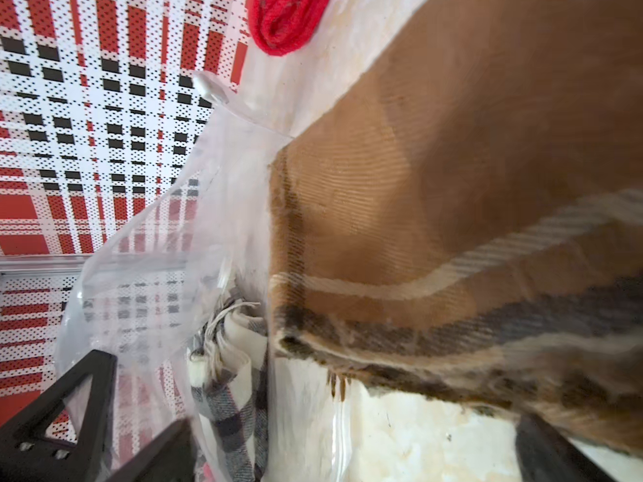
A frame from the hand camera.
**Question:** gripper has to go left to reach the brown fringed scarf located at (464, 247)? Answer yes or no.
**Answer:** no

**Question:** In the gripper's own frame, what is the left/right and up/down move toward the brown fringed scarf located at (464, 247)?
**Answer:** right: 3.9 cm, then up: 4.0 cm

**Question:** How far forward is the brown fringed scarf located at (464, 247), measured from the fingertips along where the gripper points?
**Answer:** about 4.2 cm

